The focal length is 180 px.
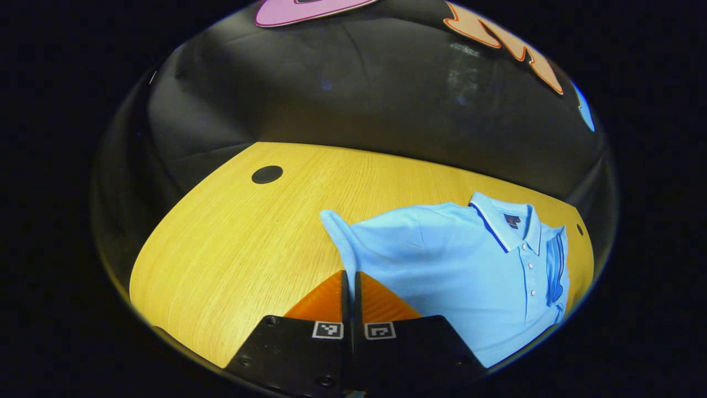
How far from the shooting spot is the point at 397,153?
1.002ft

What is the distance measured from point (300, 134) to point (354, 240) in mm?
258

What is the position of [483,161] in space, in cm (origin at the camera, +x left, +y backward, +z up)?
(-25.6, -27.0, 9.0)

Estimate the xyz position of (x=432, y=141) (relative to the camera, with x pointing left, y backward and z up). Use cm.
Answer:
(-13.7, -26.9, 12.0)

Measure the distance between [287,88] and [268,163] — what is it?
15.7 centimetres

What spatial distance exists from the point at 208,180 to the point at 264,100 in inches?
7.65

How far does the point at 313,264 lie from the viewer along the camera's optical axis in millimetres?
146

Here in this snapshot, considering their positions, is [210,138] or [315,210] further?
[210,138]

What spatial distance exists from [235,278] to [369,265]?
129mm

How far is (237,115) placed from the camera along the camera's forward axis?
27.2 centimetres

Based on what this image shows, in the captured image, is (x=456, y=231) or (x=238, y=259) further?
(x=456, y=231)

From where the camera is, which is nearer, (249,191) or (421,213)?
(421,213)

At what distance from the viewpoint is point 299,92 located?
234 millimetres

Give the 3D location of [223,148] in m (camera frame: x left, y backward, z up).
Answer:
(0.312, -0.323, 0.145)

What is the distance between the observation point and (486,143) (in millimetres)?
238

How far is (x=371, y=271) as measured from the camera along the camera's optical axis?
0.145 metres

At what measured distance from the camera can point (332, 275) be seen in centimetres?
13.9

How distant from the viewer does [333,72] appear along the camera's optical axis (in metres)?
0.202

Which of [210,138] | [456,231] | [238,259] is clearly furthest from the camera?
[210,138]

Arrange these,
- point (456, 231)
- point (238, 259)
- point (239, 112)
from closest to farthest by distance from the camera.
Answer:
point (238, 259)
point (456, 231)
point (239, 112)

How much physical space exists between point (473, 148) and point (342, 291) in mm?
327

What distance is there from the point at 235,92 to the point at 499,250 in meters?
0.530

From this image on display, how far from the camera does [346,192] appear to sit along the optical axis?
0.730 ft
